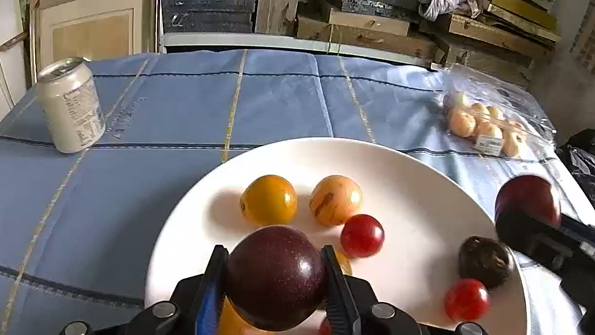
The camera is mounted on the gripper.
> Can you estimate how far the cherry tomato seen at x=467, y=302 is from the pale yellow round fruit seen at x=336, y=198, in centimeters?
Best guess: 11.7 cm.
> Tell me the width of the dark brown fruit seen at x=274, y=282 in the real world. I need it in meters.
Roughly 0.034 m.
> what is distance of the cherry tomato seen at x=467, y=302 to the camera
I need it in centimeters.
Its depth is about 15.1 cm.
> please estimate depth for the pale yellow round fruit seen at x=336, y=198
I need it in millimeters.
The pale yellow round fruit seen at x=336, y=198 sits about 207 mm away.
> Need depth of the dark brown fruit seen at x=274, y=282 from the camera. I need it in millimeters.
I'd say 90 mm.
